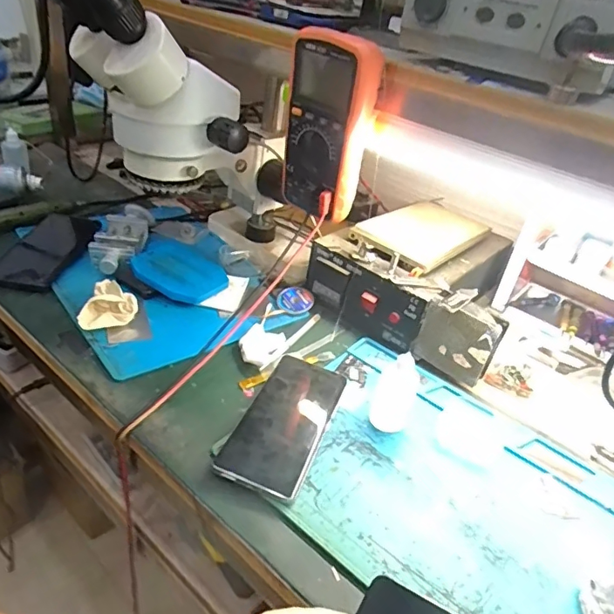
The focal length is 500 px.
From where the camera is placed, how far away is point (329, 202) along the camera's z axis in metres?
0.532

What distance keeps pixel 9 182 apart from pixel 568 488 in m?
0.789

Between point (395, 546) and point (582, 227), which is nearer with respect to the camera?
point (395, 546)

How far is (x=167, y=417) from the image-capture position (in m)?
0.467

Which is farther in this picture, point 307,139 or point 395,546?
point 307,139

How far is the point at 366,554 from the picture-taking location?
37.9 cm

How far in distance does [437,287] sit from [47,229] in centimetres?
54.0

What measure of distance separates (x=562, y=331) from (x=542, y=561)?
351 mm

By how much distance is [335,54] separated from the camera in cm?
46.5

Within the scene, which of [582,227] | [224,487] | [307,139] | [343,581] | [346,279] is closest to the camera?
[343,581]

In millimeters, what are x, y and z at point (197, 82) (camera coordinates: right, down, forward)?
(-105, -215, 482)

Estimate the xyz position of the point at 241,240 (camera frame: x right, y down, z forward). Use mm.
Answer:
(-97, -99, 746)

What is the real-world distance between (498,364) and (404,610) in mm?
361

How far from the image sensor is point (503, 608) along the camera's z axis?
359mm

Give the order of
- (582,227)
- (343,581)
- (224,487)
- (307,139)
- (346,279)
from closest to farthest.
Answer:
1. (343,581)
2. (224,487)
3. (307,139)
4. (346,279)
5. (582,227)

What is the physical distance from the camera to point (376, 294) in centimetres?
58.2

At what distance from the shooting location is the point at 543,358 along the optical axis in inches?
24.59

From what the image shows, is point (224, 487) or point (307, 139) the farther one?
point (307, 139)

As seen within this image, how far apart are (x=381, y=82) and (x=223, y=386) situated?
1.102ft

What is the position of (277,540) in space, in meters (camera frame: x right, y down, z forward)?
(-0.022, 0.177, 0.383)

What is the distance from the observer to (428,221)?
0.692 meters

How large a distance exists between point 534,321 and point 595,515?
1.003ft

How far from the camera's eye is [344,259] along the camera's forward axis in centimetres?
59.5
